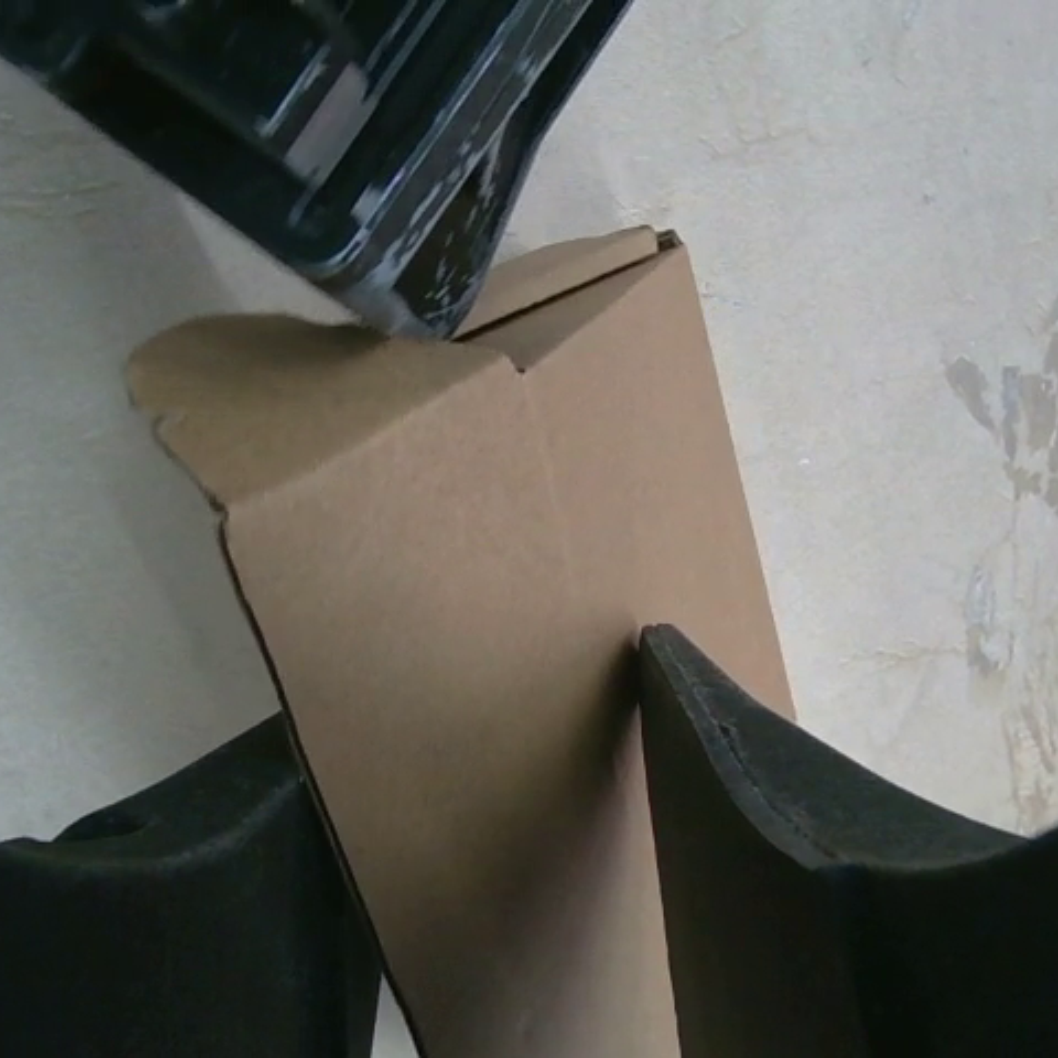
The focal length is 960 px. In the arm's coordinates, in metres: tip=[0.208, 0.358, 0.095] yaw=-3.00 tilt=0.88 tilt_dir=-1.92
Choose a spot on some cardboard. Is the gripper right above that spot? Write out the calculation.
Cardboard: pixel (472, 490)
Where the gripper would land: (523, 642)
Error right in the image ≈ -0.021 m
Error up in the image ≈ 0.027 m
Image right, in the arm's axes = (cos(yaw), sin(yaw)) = (cos(-3.00), sin(-3.00)) = (-0.990, -0.141)
Image up, in the arm's axes = (-sin(yaw), cos(yaw)) = (0.141, -0.990)
Move = error right × image right + error up × image up = -0.021 × (-0.990, -0.141) + 0.027 × (0.141, -0.990) = (0.025, -0.024) m
Target = tip + move = (0.208, 0.358) + (0.025, -0.024) = (0.233, 0.334) m
Length of the move = √(0.025² + (-0.024)²) = 0.035 m
Lined up (within 0.02 m)? 0.035 ≥ 0.02, so no
